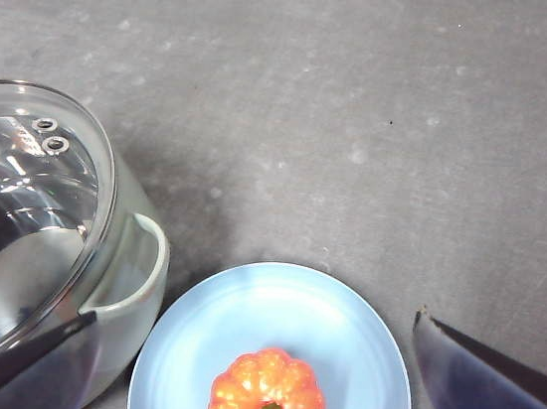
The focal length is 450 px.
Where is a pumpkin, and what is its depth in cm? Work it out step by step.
Location: (266, 398)
Edges: (209, 404), (324, 403)
Span in pixels = sqrt((324 - 209)^2 + (404 - 403)^2) = 115 px
Real span: about 7.4 cm
Distance = focal length * real span / span in pixels = 450 * 7.4 / 115 = 29.0 cm
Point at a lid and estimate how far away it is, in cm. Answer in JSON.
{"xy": [2, 199], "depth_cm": 38.4}
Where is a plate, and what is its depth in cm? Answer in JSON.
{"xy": [261, 299], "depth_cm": 37.2}
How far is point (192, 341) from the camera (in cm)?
36.1
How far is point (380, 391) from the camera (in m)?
0.328
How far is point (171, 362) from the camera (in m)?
0.354
